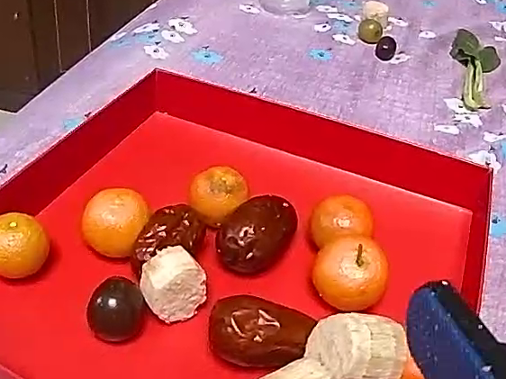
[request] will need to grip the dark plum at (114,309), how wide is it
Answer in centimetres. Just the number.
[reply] 2.6
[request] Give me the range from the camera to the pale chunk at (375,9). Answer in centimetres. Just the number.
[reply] 54.2
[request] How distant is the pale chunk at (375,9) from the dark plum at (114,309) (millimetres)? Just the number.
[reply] 440
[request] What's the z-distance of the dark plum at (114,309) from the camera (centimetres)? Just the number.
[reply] 22.5
